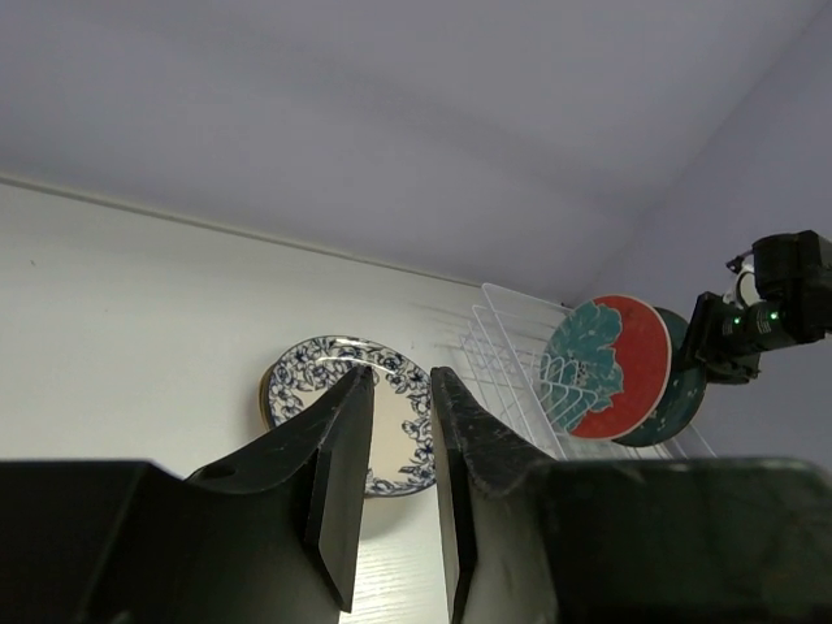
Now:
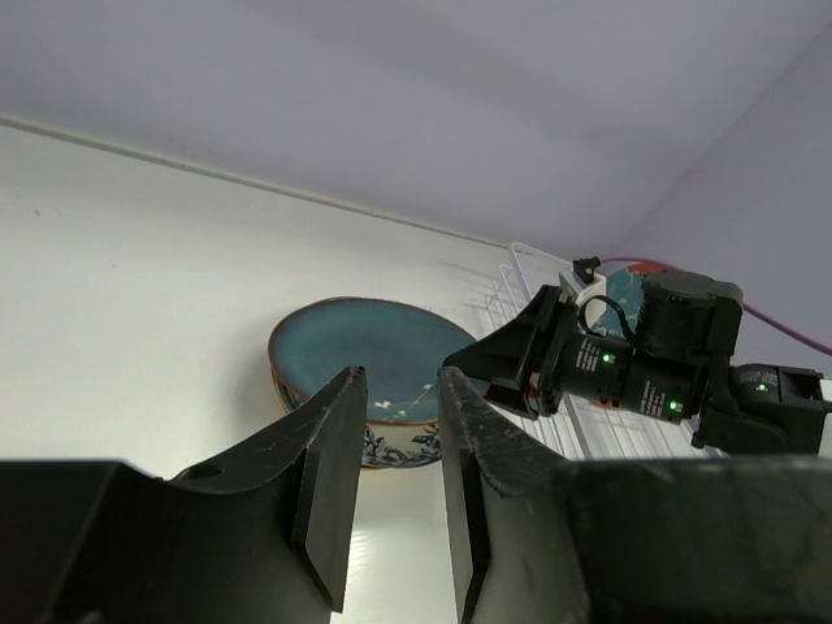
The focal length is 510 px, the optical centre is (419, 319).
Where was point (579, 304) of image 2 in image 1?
moved
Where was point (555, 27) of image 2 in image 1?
[517, 88]
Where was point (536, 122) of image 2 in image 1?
[503, 172]
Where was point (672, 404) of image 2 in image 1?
moved
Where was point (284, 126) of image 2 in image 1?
[268, 179]
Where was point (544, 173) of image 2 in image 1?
[513, 218]
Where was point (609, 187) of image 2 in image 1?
[574, 230]
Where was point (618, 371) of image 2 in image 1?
moved
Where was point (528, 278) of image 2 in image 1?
[501, 317]
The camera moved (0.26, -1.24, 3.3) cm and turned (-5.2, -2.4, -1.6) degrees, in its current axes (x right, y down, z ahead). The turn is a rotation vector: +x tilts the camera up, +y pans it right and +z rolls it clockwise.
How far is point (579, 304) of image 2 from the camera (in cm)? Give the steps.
Same point in image 1: it moved, so can't triangulate
Estimated depth ≈ 43.1 cm
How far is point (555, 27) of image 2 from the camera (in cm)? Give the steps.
Same point in image 1: (517, 88)
Lens distortion: small
Without the rotation = (517, 88) rotated by (5.2, 2.4, 1.6) degrees = (552, 30)
Shift in x = 552 - 555 = -3 px, too small to triangulate
Estimated depth ≈ 69.2 cm
